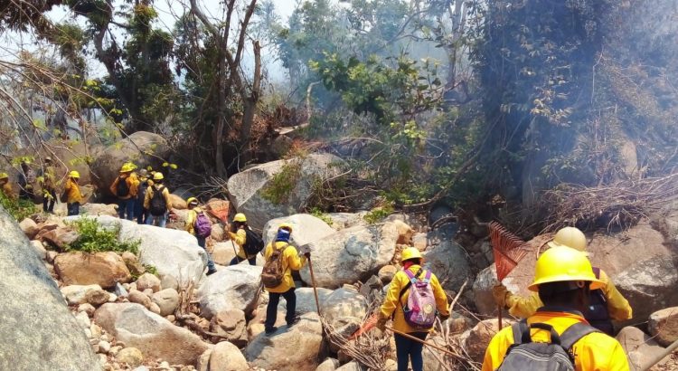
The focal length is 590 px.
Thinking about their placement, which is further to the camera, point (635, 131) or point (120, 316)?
point (635, 131)

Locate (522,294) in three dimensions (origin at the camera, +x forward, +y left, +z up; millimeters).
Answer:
(6449, -2010, -1190)

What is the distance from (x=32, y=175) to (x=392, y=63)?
737cm

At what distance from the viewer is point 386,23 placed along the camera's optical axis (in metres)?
26.1

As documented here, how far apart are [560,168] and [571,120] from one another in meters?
0.74

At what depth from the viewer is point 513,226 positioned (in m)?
8.45

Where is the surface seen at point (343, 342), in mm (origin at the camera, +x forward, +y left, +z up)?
(6750, -57, -1794)

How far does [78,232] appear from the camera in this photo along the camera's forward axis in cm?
803

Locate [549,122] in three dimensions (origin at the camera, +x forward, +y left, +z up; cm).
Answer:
(826, -294, 88)

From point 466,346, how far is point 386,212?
4.65m

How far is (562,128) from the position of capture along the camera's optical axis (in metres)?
8.33

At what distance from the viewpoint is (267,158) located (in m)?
16.0

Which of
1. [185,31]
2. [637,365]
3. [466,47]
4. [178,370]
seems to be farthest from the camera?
[185,31]

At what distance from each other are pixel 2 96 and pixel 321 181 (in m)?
7.63

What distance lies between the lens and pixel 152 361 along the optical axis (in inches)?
250

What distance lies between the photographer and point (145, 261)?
324 inches

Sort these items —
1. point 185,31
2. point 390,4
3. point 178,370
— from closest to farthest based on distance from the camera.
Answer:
1. point 178,370
2. point 185,31
3. point 390,4

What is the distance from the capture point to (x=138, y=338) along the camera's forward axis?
6.41 metres

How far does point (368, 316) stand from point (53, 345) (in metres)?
4.01

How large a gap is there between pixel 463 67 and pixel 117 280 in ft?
22.4

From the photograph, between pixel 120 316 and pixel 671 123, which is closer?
pixel 120 316

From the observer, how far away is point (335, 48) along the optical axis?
19266 mm

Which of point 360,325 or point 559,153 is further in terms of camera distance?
point 559,153
